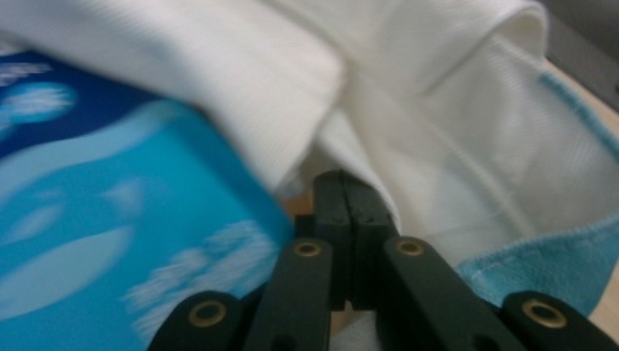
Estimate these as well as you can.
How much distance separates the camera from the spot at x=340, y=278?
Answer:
2.9 in.
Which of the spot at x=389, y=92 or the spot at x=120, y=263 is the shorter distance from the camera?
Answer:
The spot at x=120, y=263.
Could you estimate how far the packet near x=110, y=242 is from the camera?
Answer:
3.0 in.
